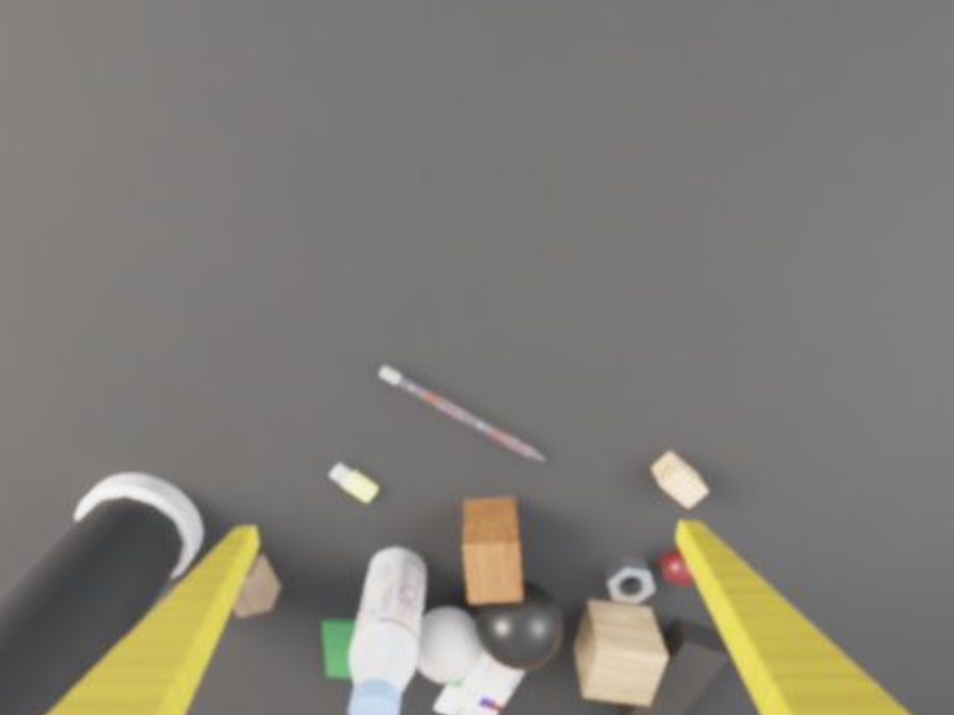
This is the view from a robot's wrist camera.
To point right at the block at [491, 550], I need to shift 2.3 cm right and 20.4 cm down.
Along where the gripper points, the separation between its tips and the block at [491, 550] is 25.2 cm.
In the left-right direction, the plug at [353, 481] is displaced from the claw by 7.8 cm left.
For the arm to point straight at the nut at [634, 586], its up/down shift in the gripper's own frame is 27.5 cm down.
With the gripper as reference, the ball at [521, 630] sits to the right.
